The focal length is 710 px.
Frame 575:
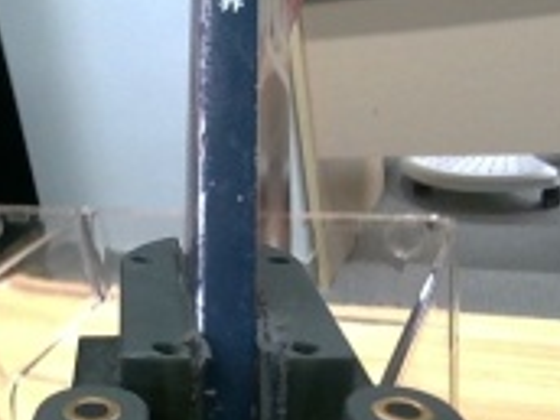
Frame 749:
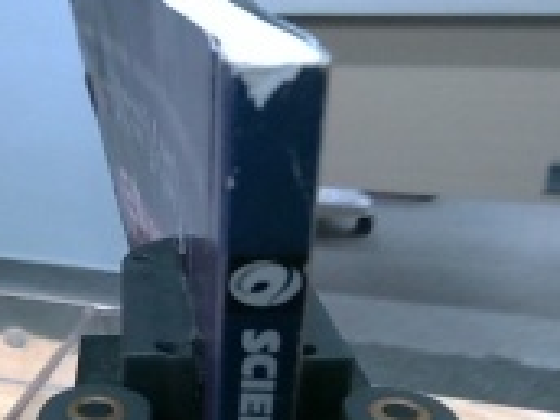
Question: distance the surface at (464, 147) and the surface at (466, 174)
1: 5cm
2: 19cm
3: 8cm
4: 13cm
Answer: 1: 5cm

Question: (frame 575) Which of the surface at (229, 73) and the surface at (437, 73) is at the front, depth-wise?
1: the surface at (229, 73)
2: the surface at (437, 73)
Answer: 1: the surface at (229, 73)

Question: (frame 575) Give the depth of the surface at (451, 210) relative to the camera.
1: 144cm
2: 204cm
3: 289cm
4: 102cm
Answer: 2: 204cm

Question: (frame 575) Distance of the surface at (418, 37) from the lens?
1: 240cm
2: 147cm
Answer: 2: 147cm

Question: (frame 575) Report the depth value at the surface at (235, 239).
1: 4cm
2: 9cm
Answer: 2: 9cm

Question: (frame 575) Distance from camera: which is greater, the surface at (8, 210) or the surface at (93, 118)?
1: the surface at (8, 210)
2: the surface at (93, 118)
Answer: 2: the surface at (93, 118)

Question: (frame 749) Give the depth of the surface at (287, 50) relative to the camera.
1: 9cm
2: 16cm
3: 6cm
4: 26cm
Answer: 3: 6cm

